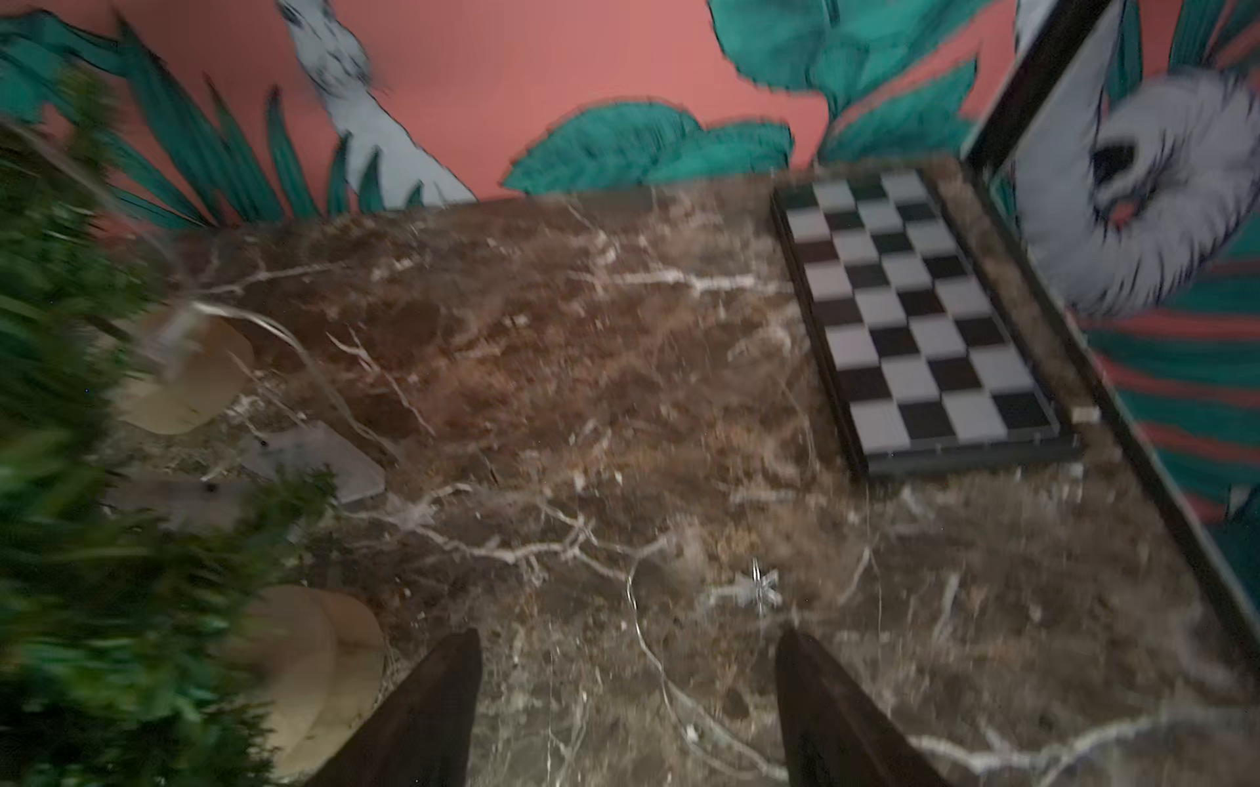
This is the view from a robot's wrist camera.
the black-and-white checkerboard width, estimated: 145 millimetres
